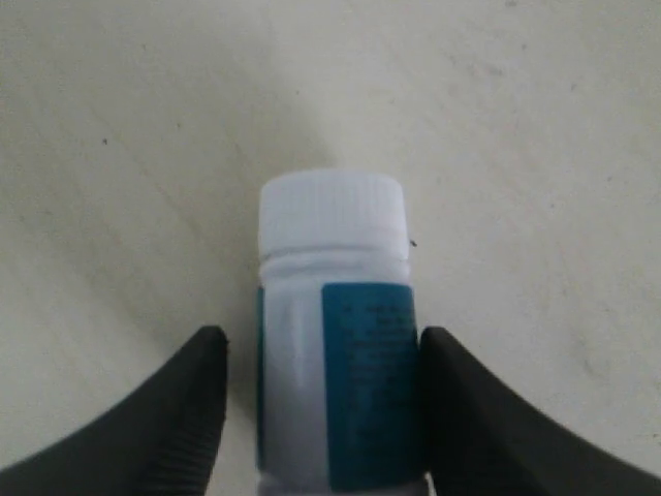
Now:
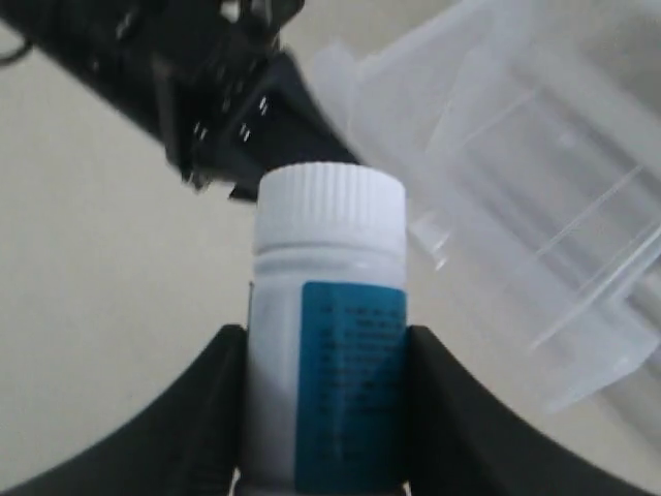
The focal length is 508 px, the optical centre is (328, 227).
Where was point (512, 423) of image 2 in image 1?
on the gripper
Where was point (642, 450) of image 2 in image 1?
out of view
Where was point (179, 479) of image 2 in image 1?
on the gripper
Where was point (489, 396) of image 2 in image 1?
on the gripper
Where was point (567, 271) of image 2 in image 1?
out of view
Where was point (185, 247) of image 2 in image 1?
out of view
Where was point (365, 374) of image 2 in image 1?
moved
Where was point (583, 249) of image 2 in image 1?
out of view
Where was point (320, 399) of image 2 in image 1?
moved
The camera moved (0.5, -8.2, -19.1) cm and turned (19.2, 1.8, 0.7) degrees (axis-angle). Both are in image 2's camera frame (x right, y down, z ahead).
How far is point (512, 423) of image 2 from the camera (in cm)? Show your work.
Same point in image 1: it moves with the camera, so can't triangulate
Estimated depth ~ 7.9 cm
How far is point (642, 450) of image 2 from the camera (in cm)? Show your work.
Same point in image 1: out of view, so can't triangulate
Estimated depth ~ 33.8 cm
